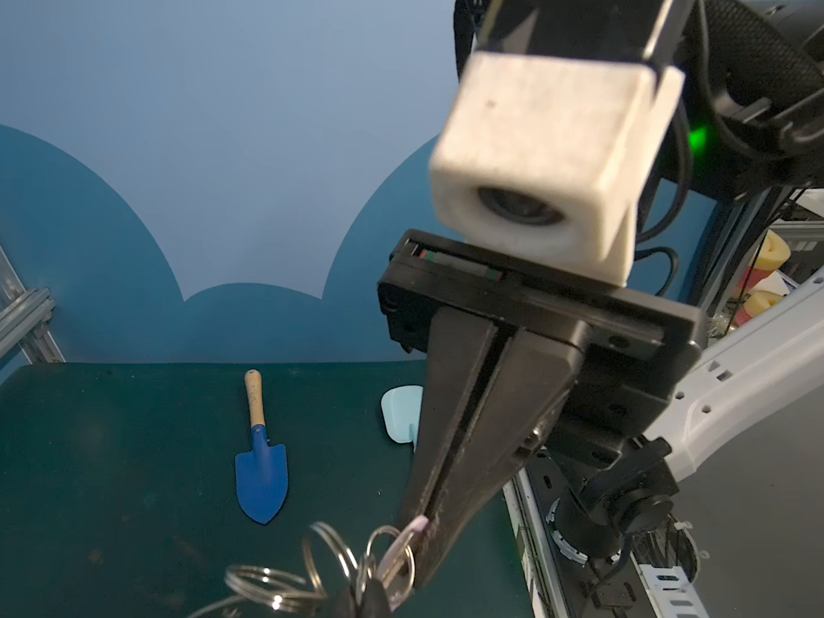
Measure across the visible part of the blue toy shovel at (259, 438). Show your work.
True span ≈ 19.6 cm
Edge pixels: (257, 370), (263, 523)
Span in pixels = √((263 − 257)² + (523 − 370)²) = 153 px
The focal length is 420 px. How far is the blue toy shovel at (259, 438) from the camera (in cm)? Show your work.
Distance from the camera = focal length × true span ÷ span in pixels = 420 × 19.6 ÷ 153 = 53.8 cm
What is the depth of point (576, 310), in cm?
13.5
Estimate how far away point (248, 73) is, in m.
0.462
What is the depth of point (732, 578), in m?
0.404
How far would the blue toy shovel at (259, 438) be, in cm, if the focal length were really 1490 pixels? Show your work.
Distance from the camera = focal length × true span ÷ span in pixels = 1490 × 19.6 ÷ 153 = 190.9 cm
